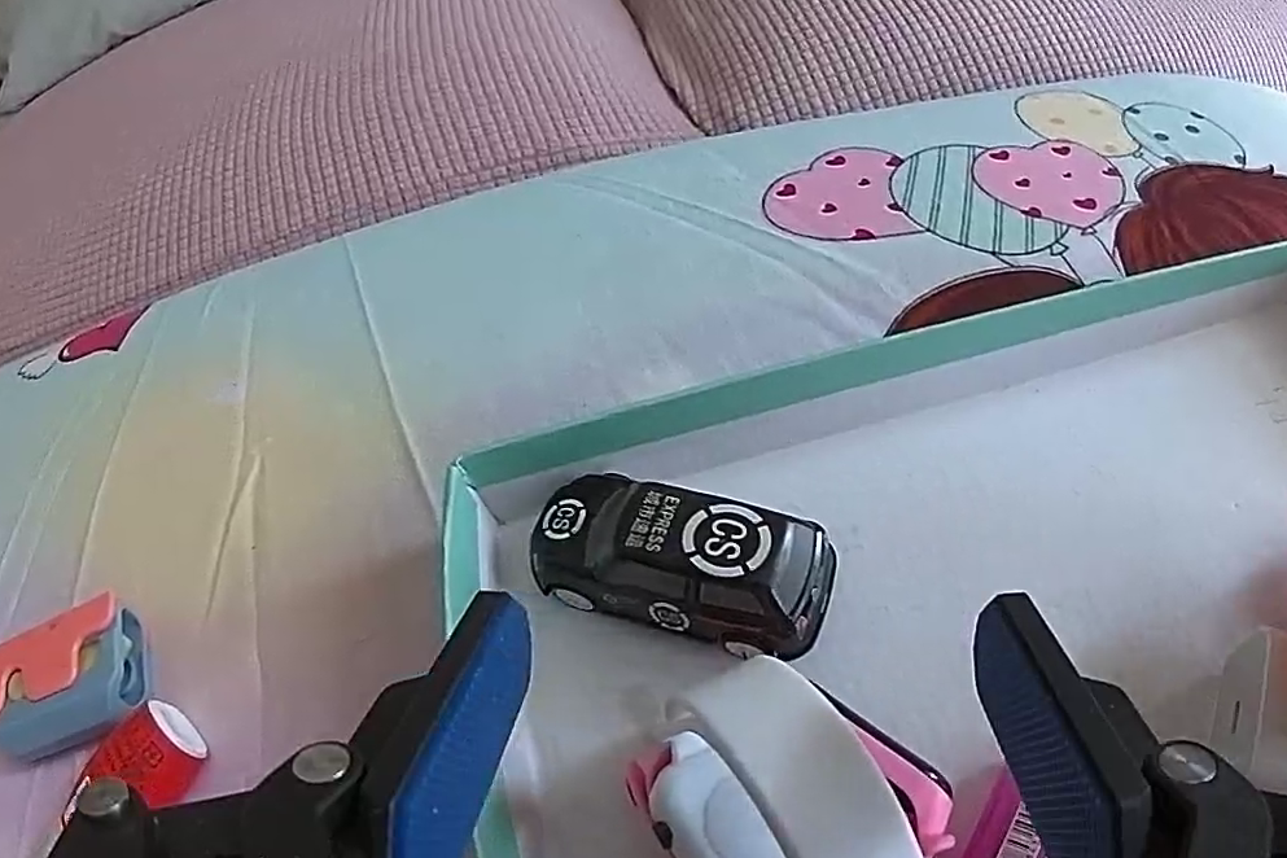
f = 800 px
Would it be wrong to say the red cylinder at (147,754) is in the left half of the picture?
no

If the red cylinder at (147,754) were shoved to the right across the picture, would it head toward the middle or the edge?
the middle

